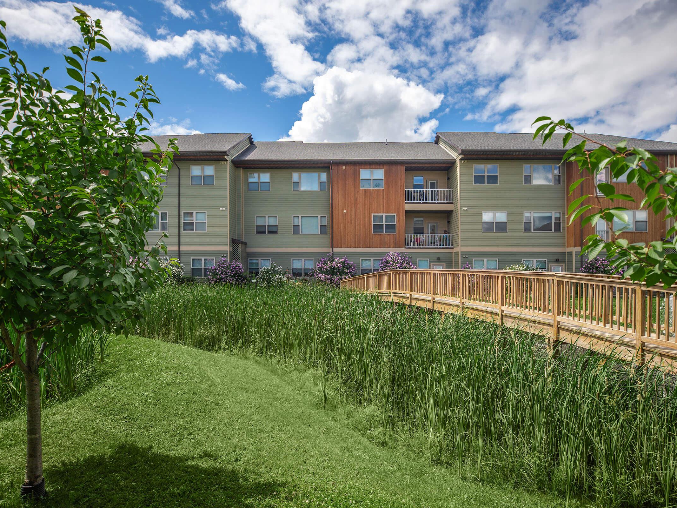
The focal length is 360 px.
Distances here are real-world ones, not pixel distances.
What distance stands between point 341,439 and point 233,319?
210 inches

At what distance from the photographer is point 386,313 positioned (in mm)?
8047

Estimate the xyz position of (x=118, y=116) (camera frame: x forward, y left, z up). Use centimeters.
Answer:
(308, 188, 118)

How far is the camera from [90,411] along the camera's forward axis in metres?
4.43

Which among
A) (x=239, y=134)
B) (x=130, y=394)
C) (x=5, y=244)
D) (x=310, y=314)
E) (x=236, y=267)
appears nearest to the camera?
(x=5, y=244)

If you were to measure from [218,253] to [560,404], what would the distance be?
19733mm

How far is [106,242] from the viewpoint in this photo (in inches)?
92.9

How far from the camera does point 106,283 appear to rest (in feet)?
7.29

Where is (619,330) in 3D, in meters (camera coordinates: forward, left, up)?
(5.78, -4.42, -1.21)

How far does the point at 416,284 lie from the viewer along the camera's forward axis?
13.4 metres

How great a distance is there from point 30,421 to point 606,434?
5552 mm

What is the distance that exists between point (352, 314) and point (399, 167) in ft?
53.1

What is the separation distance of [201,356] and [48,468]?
3.78 metres

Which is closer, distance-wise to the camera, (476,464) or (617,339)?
(476,464)

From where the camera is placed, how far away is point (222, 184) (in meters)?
21.7

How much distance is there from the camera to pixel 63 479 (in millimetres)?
3181

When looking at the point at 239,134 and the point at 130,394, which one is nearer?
the point at 130,394

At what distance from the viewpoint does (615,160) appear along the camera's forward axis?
1.73 metres

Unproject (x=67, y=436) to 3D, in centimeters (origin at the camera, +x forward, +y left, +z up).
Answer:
(387, 292, -196)

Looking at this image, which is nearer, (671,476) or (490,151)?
(671,476)

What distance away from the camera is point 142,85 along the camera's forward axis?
3.02 metres

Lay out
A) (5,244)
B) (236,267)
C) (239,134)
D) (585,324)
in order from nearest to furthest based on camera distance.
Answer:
(5,244) → (585,324) → (236,267) → (239,134)

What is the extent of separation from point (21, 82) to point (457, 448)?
561cm
